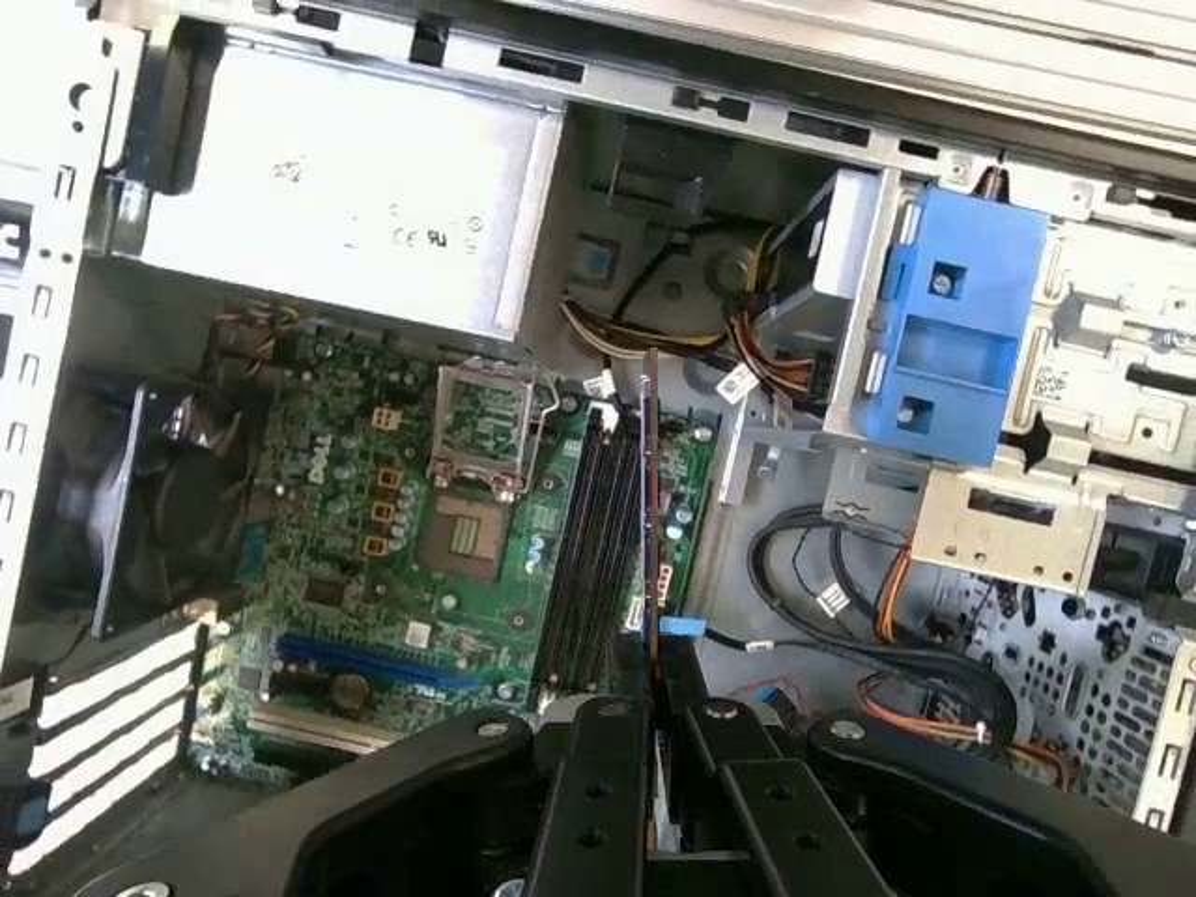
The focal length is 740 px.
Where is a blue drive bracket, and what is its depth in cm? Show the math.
Pixel: (957, 326)
Endpoints: (916, 453), (979, 199)
Apparent size = √((979 − 916)² + (453 − 199)²) = 262 px
True size ≈ 8.2 cm
Depth = focal length × true size ÷ apparent size = 740 × 8.2 ÷ 262 = 23.2 cm
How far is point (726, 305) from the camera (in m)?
0.33
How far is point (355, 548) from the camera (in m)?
0.39
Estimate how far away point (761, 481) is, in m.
0.40
